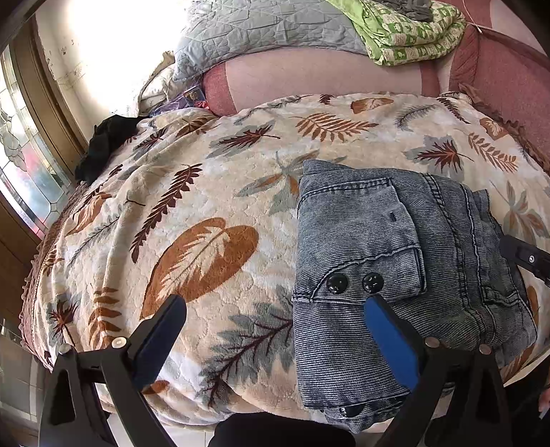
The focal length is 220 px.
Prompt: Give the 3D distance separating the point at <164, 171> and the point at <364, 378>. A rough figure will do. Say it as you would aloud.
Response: forty-five centimetres

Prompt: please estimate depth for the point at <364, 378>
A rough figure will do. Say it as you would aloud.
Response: nine centimetres

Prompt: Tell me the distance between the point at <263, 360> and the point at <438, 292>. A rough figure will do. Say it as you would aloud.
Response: fourteen centimetres

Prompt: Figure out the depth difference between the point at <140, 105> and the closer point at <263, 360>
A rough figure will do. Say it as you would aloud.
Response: forty-three centimetres

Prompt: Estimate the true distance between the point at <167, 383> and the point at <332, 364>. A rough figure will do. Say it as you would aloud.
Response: sixteen centimetres

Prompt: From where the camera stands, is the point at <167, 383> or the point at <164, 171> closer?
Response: the point at <167, 383>

